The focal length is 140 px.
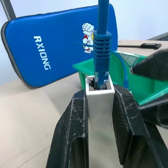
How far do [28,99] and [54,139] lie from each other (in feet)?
1.040

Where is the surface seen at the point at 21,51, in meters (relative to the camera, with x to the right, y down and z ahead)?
(-0.152, -0.078, 0.337)

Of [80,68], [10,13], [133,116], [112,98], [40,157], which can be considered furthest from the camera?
[10,13]

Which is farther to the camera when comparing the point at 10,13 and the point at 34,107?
the point at 10,13

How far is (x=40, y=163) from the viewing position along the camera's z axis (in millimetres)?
182

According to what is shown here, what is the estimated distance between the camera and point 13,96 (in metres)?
0.386

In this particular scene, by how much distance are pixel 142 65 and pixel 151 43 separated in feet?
1.630

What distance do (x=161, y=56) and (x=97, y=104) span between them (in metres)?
0.074

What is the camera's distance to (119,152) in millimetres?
68

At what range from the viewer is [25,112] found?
0.298 metres

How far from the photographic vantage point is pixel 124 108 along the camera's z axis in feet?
0.215

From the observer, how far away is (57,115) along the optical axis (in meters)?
0.268

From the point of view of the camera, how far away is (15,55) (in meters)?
0.333

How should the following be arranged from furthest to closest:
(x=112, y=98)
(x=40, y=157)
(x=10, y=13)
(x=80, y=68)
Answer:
(x=10, y=13) → (x=80, y=68) → (x=40, y=157) → (x=112, y=98)

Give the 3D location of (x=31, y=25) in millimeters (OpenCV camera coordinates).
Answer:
(-127, -143, 334)

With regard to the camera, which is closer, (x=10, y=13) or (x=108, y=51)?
(x=108, y=51)

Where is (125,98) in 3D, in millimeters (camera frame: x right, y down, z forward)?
(22, 8, 73)

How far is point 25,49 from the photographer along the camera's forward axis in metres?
0.340

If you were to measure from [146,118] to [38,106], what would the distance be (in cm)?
28.3

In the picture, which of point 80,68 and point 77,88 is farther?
point 77,88

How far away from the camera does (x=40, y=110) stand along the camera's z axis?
0.297m

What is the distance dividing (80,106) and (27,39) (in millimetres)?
322

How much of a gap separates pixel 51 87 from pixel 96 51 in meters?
0.320
